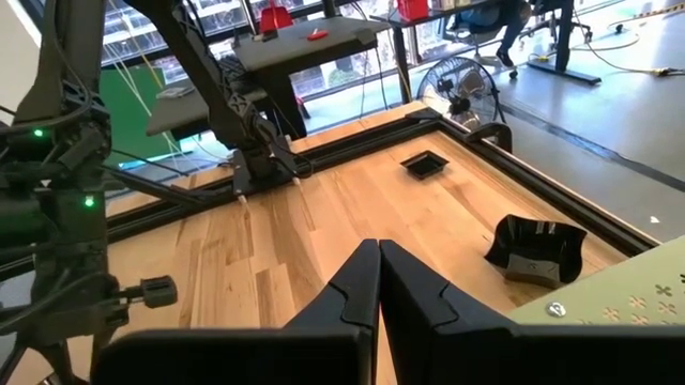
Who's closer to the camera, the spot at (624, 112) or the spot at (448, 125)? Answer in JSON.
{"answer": "spot at (448, 125)"}
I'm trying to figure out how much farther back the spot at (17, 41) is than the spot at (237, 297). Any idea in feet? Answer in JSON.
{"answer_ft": 7.2}
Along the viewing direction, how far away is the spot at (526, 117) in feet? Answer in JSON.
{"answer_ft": 8.4}
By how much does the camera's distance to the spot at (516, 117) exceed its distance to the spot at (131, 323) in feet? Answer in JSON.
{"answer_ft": 6.9}
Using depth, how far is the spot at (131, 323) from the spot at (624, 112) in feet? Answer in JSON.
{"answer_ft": 9.5}
